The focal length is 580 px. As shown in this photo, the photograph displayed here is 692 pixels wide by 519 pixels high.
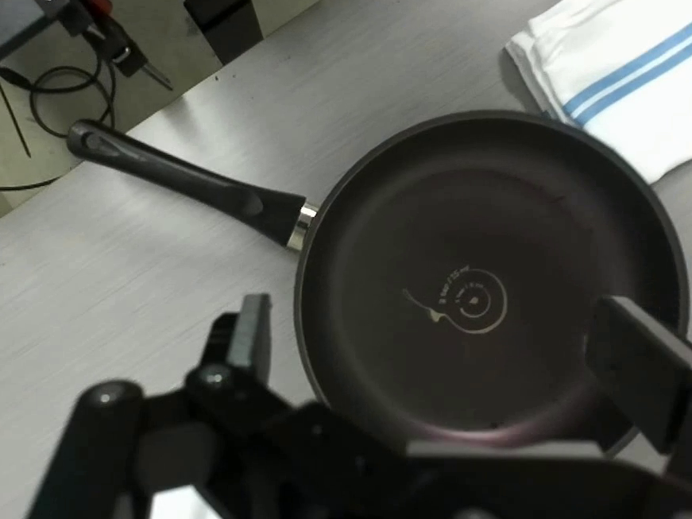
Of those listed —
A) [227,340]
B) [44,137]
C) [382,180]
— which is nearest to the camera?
[227,340]

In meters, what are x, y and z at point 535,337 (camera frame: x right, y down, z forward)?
(0.157, 0.065, 0.495)

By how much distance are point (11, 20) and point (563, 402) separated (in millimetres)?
499

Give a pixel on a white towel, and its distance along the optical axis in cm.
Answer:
(643, 83), 47.7 cm

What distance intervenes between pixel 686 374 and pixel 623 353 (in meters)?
0.020

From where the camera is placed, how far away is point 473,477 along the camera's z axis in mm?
92

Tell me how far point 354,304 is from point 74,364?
0.261 meters

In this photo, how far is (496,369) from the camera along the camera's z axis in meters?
0.496

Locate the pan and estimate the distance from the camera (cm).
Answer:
(523, 241), 49.3 cm

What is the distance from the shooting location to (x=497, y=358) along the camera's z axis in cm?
49.5

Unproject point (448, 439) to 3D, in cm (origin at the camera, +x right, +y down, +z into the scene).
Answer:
(8.5, 15.0, 49.3)

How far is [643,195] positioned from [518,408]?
196 mm

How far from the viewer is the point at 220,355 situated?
126 millimetres

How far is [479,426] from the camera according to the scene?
1.631 ft

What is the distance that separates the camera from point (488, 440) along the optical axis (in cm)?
49.5

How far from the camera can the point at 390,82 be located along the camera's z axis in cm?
50.0

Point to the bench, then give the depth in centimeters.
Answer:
(48,322), 51.6 centimeters

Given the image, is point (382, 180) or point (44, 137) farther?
point (44, 137)

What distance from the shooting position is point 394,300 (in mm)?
491

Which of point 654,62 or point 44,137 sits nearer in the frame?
point 654,62
